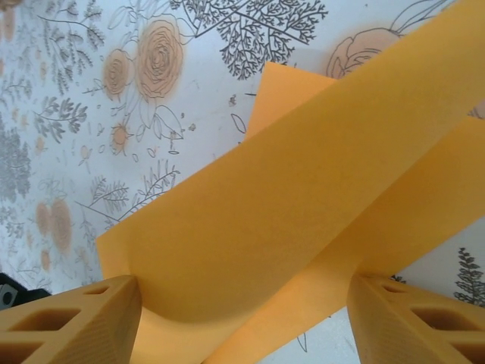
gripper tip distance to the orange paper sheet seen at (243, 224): 0.024 metres
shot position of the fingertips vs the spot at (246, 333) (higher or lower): higher
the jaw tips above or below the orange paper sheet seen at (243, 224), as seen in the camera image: below
